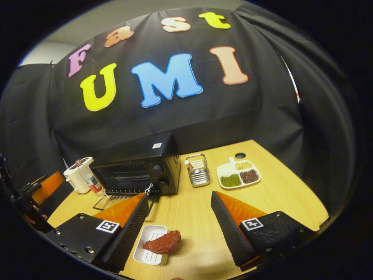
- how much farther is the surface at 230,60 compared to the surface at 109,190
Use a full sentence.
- Seen from the camera, the surface at 230,60 lies further off than the surface at 109,190 by about 142 mm.
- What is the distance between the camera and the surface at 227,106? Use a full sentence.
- From where the picture was taken, the surface at 227,106 is about 641 mm away.
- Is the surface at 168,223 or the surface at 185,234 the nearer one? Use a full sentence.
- Comparing how far the surface at 168,223 and the surface at 185,234 are from the camera, the nearer is the surface at 185,234.
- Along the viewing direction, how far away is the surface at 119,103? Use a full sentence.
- In camera coordinates, the surface at 119,103 has a depth of 644 mm.
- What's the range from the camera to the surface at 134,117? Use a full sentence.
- The camera sees the surface at 134,117 at a depth of 675 mm.
